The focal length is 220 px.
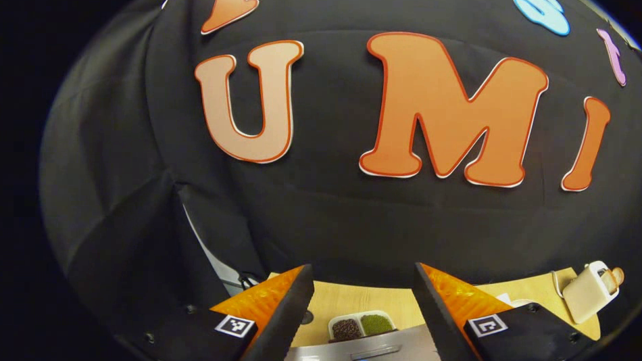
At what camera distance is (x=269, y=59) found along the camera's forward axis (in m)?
0.32

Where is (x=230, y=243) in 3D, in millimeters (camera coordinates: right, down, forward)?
(-333, 250, 704)

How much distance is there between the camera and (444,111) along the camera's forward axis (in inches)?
10.97

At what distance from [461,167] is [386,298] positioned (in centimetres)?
43.4

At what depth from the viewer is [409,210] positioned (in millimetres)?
391

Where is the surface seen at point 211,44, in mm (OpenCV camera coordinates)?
(-251, -320, 328)

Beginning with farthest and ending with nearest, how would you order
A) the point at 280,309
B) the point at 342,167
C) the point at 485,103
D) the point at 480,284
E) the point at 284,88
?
the point at 480,284
the point at 342,167
the point at 284,88
the point at 485,103
the point at 280,309

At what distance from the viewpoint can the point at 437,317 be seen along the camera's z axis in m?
0.07

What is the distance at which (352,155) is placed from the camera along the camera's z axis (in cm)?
36.6

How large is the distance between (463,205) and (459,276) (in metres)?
0.29

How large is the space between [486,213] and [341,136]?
1.137 feet

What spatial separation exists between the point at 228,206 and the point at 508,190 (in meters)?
0.72

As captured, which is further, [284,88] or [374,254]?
[374,254]

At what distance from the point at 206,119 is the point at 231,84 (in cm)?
12.2

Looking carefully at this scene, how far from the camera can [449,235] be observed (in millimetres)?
393

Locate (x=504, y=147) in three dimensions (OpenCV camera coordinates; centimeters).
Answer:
(31.6, -6.7, 27.2)

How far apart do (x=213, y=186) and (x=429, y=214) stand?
558 millimetres

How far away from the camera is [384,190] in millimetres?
384

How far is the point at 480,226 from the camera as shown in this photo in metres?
0.36

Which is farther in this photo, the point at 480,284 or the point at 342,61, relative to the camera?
the point at 480,284

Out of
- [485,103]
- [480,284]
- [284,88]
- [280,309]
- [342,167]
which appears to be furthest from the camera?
[480,284]

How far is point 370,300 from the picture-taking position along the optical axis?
1.596 ft

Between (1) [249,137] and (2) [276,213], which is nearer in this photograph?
(1) [249,137]
